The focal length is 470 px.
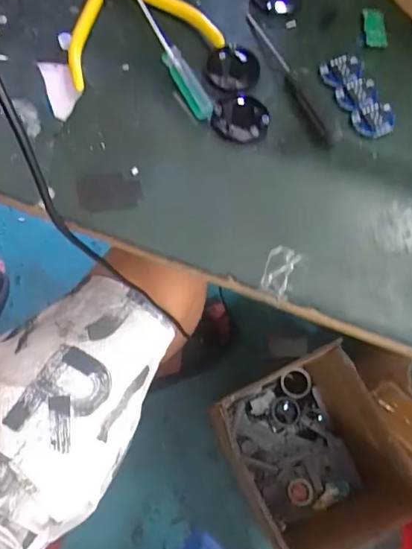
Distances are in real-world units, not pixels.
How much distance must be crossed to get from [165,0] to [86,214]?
0.172 metres

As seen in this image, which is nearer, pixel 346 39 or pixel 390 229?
pixel 390 229

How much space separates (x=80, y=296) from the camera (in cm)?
47.9

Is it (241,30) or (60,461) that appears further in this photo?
(60,461)

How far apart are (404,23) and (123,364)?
381mm

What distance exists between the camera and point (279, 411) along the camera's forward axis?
93.6 centimetres

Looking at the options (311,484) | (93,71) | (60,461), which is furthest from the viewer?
(311,484)

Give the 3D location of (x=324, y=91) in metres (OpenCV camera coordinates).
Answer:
(0.082, -0.128, 0.327)

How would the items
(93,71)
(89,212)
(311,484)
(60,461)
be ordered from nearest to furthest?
(89,212) → (93,71) → (60,461) → (311,484)

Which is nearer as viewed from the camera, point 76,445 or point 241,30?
point 241,30

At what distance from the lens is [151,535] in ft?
2.984

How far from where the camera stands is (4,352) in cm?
47.4

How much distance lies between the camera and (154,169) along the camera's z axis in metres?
0.301

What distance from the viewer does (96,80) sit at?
0.318m

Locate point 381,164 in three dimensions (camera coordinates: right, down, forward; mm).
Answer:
(117, -73, 316)

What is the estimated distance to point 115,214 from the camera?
0.290 metres

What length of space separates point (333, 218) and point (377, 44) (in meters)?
0.145

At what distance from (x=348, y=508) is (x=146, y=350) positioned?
557mm

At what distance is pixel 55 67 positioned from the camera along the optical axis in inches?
12.60

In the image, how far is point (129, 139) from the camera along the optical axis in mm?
305

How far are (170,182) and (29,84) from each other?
12.3 centimetres

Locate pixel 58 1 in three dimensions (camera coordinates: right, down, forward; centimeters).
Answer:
(-10.8, -20.1, 33.4)
